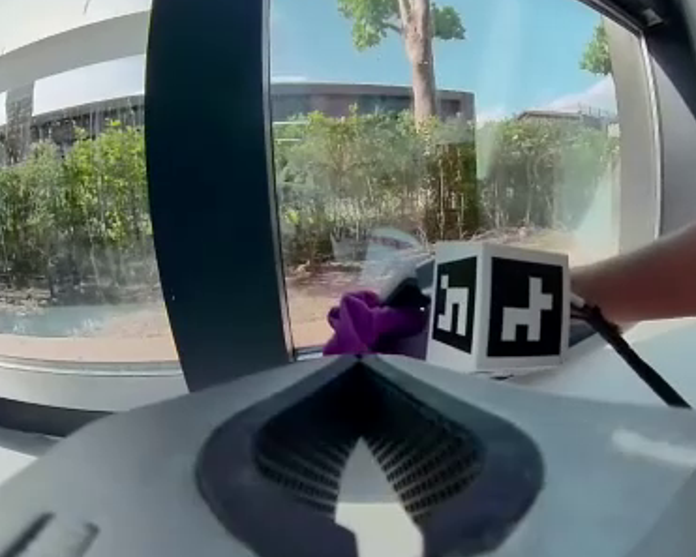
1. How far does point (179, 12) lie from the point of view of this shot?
Looking through the camera, point (179, 12) is about 7.0 inches away.
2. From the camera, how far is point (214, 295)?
Judging by eye, point (214, 295) is 11.2 inches from the camera.
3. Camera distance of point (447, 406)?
The distance from the camera to point (447, 406) comes out to 2.9 inches.
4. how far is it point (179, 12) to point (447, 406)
Measured point to point, point (179, 12) and point (447, 406) are 14.3 inches apart.
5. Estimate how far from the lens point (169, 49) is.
The depth of point (169, 49) is 7.5 inches.
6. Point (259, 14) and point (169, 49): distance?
distance from point (259, 14) to point (169, 49) is roughly 3.8 inches
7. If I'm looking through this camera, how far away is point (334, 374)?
Point (334, 374) appears at a camera distance of 3.9 inches.
